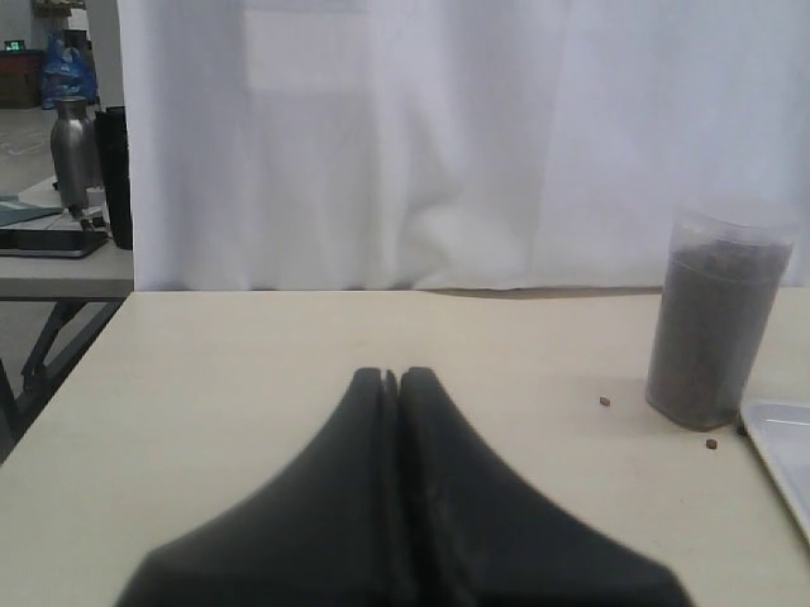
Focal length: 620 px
(1) wondering how long the container located at x=732, y=245 is
Solution: 7.2 inches.
